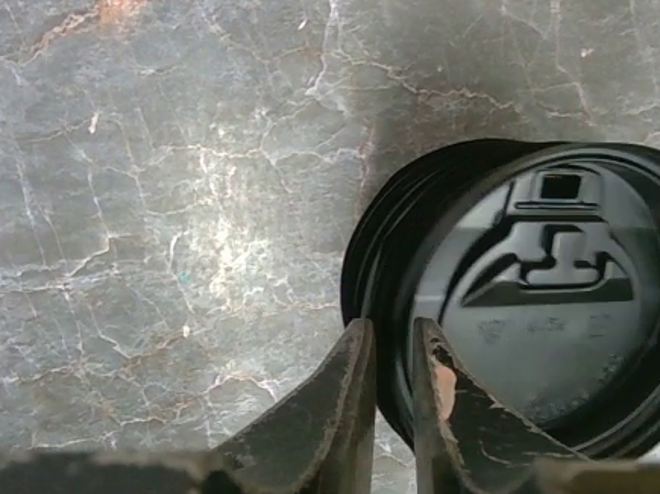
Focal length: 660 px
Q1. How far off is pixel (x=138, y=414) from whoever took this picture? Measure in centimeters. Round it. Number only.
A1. 23

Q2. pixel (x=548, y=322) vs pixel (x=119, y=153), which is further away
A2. pixel (x=119, y=153)

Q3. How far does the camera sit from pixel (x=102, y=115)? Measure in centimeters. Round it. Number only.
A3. 21

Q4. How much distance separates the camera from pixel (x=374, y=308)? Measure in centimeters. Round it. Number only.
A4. 17

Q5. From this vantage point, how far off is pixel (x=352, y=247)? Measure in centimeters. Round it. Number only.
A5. 19

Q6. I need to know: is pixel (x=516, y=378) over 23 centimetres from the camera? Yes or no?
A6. No.

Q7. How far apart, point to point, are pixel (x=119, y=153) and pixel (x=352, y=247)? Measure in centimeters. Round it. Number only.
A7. 8

